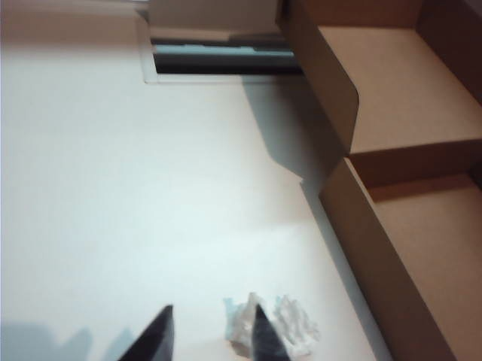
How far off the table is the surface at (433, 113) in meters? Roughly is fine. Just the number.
0.06
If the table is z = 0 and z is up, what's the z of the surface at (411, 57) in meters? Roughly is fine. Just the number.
0.06
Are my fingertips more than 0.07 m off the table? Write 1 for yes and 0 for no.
1.
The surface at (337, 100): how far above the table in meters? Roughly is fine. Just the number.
0.08
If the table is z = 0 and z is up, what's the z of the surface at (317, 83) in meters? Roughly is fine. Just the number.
0.07
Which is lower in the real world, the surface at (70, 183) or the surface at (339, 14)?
surface at (70, 183)
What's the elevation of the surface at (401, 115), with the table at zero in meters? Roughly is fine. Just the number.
0.06
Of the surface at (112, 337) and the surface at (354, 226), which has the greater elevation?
surface at (354, 226)
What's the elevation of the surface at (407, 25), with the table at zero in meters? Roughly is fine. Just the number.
0.06
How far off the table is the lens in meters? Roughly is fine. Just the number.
0.26
